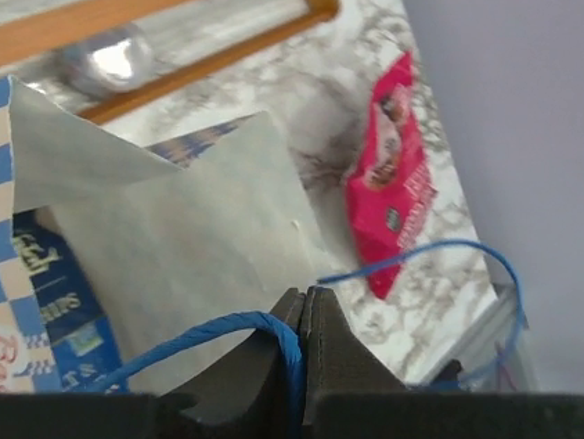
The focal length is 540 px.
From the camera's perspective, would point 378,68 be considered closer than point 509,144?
Yes

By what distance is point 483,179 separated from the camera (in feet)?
2.833

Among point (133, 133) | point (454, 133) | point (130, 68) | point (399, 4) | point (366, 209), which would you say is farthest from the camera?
point (454, 133)

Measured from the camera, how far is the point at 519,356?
91.6 cm

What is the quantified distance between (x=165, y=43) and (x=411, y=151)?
0.308 meters

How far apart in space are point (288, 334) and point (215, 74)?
512mm

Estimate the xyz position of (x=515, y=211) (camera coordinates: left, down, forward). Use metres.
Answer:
(-0.360, -0.014, 0.849)

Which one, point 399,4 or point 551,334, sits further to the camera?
point 551,334

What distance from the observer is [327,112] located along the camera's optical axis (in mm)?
677

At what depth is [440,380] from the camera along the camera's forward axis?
771mm

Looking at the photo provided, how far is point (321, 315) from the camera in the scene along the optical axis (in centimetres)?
11.7

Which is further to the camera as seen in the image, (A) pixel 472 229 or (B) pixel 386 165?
(A) pixel 472 229

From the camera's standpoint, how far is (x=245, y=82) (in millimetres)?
602

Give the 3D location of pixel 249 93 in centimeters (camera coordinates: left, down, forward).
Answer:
(4.6, -13.8, 60.5)

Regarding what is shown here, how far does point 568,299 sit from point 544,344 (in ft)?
0.363

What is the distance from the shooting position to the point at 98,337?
370 mm

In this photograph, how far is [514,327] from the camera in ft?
3.002

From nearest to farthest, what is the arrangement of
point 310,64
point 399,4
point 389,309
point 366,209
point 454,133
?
point 366,209 → point 310,64 → point 389,309 → point 399,4 → point 454,133

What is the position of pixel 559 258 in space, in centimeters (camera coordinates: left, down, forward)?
(-42.5, 6.1, 82.8)

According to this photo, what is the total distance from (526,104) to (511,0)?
0.474 feet

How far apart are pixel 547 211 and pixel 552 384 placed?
34.6 centimetres

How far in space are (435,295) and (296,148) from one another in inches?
12.49

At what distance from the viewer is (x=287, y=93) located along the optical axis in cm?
63.9
